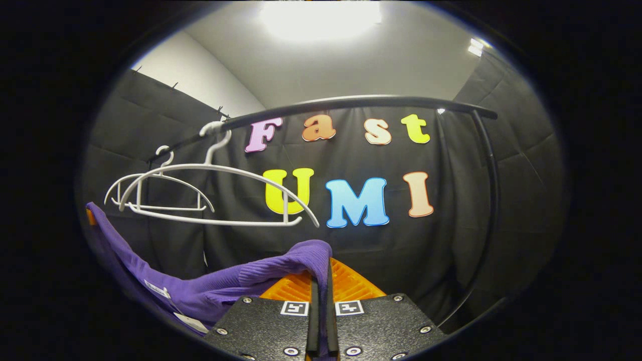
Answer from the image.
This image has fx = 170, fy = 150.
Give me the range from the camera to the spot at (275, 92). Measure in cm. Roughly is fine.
Approx. 206 cm.
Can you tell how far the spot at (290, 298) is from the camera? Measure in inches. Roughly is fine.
Approx. 3 in.
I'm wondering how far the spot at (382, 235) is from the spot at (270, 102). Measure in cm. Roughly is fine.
Approx. 267 cm.
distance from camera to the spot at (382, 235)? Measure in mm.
Approx. 778 mm.
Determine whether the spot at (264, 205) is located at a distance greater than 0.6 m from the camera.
Yes.
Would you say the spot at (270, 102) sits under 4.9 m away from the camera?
Yes.
